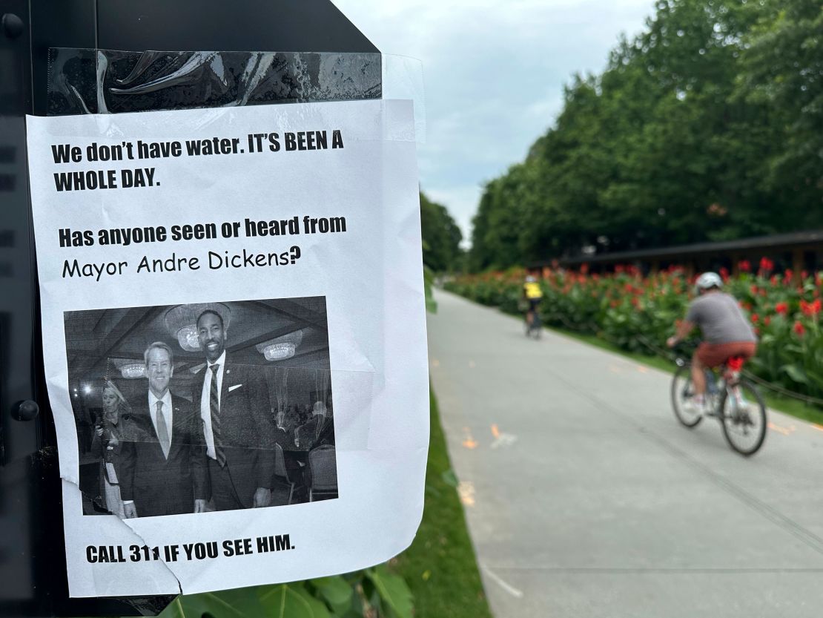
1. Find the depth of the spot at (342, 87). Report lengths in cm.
about 63 centimetres
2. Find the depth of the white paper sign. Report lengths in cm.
about 62 centimetres
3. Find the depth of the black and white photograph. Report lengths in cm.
about 63 centimetres
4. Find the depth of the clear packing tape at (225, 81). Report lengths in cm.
about 63 centimetres
